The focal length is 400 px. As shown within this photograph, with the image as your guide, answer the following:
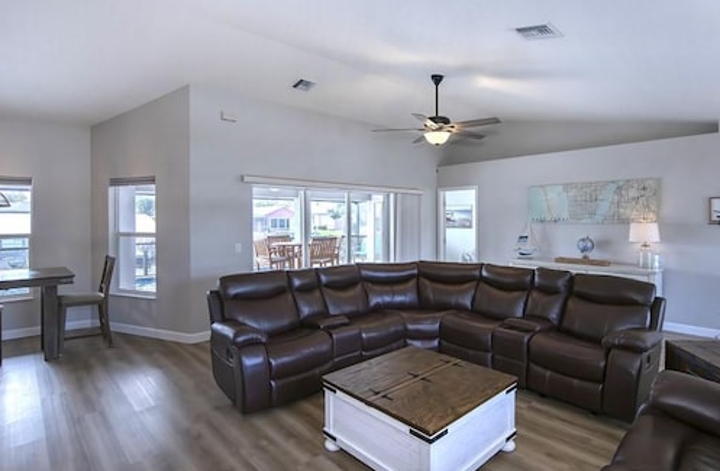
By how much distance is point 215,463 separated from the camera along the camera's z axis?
8.14ft

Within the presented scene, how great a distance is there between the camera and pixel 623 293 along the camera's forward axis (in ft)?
11.2

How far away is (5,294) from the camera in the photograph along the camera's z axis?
519 centimetres

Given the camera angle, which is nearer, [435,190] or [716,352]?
[716,352]

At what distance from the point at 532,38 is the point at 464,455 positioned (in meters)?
3.00

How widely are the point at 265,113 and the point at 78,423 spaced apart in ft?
13.1

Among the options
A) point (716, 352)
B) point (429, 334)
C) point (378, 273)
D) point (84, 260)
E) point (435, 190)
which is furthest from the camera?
point (435, 190)

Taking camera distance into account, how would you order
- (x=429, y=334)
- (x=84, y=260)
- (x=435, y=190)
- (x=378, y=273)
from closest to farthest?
(x=429, y=334), (x=378, y=273), (x=84, y=260), (x=435, y=190)

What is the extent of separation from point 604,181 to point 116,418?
6.48 m

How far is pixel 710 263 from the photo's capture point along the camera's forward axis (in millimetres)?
4910

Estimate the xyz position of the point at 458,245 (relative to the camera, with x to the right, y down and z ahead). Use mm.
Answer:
(1949, 207, 7763)

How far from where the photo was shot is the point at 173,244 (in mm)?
4982

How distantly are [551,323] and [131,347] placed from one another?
15.3 ft

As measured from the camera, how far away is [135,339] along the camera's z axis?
5.07 metres

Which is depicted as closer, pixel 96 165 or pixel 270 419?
pixel 270 419

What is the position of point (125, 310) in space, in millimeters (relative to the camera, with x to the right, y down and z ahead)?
(-3074, 999, 5375)

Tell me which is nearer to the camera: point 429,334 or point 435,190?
point 429,334

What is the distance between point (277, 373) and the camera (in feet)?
10.3

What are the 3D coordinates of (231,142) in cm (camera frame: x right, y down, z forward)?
(-163, -117, 518)

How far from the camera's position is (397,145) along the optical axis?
721cm

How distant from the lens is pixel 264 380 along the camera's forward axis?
3.09 metres

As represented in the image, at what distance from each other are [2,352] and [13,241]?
1428mm

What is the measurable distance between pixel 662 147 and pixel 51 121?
8031 mm
